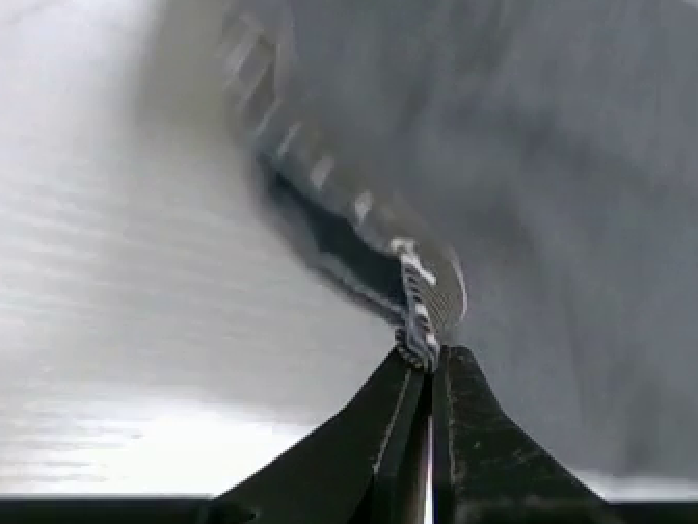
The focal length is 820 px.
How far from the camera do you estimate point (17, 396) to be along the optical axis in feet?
0.634

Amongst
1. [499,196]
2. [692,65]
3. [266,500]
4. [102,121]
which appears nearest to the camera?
[266,500]

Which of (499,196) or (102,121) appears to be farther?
(499,196)

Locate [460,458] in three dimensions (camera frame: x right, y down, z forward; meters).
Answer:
(0.012, 0.022, 0.089)

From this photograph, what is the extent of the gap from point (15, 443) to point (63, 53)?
8.8cm

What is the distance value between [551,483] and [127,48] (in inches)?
5.76

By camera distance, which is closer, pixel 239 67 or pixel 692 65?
pixel 239 67

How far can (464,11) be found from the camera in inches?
8.41

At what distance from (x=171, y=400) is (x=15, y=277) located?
0.155ft

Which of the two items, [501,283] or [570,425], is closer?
[501,283]

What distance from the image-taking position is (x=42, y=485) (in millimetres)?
200

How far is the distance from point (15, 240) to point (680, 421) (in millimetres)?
235

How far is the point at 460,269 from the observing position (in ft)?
0.777

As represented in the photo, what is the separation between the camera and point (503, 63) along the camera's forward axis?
22.1 cm

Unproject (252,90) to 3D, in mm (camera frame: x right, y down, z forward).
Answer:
(-22, -41, 200)

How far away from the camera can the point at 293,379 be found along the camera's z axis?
0.735 feet

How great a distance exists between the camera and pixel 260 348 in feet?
0.713

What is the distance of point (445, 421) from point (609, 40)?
0.573 feet

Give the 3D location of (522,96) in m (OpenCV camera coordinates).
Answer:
(0.049, -0.047, 0.227)

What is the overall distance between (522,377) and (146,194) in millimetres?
131

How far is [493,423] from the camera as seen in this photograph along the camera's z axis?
0.331 ft

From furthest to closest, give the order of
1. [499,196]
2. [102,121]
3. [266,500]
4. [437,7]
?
1. [499,196]
2. [437,7]
3. [102,121]
4. [266,500]

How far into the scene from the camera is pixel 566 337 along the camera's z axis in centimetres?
26.1
